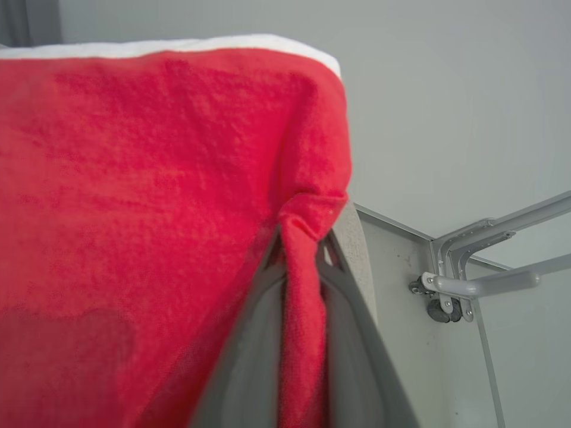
Compute the depth of point (405, 32) in camera coordinates. Answer in m. No need to be exact.
0.37 meters
Give me the depth of point (370, 107). Answer in m. No need to be exact.
0.48 meters
Which is closest to the camera between point (403, 75) and point (470, 19)?
Point (470, 19)
Point (272, 15) vs point (374, 125): is the first one nearer the camera? Answer yes or no.
Yes
